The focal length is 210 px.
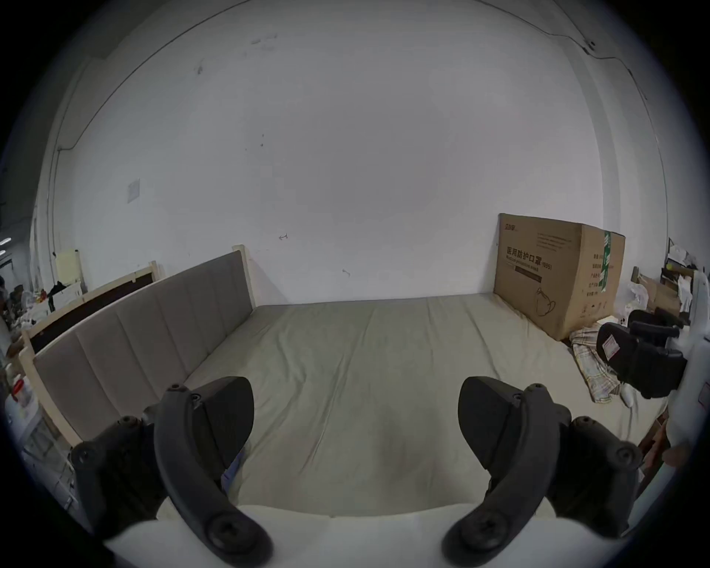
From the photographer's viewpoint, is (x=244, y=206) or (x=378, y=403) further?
(x=244, y=206)

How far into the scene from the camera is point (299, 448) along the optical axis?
1.225 feet

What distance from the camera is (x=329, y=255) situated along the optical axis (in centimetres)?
112.6

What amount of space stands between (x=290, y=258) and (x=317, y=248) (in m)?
0.165

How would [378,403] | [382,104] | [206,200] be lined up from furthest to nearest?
[206,200], [382,104], [378,403]

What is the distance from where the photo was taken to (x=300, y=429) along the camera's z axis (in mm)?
426

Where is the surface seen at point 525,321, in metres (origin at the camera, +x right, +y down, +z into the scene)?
(0.816, 0.176, 0.788)

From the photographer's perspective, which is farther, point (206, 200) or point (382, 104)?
point (206, 200)

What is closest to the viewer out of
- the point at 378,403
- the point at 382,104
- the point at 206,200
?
the point at 378,403

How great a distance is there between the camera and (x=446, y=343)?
729 millimetres

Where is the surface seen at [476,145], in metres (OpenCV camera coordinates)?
(0.678, -0.780, 0.878)

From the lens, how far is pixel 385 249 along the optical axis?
1109 millimetres

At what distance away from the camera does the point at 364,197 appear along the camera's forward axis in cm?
102.3

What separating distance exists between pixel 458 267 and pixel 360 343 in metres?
0.747

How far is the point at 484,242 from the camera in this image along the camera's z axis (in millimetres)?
1075

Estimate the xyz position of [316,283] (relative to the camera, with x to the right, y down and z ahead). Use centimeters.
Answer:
(-22.1, -1.1, 117.7)

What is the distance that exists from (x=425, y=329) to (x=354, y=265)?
0.516 m

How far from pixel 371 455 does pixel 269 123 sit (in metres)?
1.458

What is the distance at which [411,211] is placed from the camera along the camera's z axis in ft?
3.409

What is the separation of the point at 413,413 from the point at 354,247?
85.2 cm

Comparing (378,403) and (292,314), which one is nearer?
(378,403)

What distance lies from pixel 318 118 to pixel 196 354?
1.253 metres

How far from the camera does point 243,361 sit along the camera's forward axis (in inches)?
27.25
